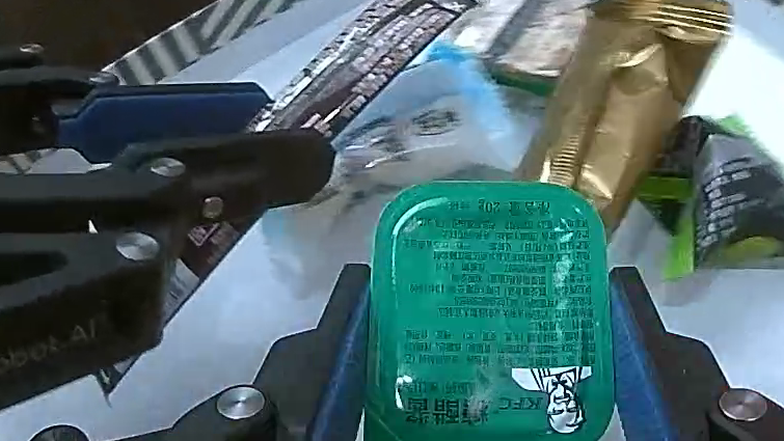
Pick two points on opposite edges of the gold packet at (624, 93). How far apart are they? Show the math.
Physical size ≈ 3.3 cm
Edge pixels: (567, 61), (677, 124)
Size in pixels = sqrt((677 - 567)^2 + (124 - 61)^2) = 127 px
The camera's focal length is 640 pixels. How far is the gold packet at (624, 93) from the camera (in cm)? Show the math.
Distance = focal length * physical size / size in pixels = 640 * 3.3 / 127 = 16.6 cm
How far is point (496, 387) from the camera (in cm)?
10.3
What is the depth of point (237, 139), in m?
0.130
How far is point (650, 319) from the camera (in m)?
0.100
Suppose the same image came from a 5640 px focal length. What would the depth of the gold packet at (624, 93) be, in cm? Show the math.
Distance = focal length * physical size / size in pixels = 5640 * 3.3 / 127 = 146.6 cm
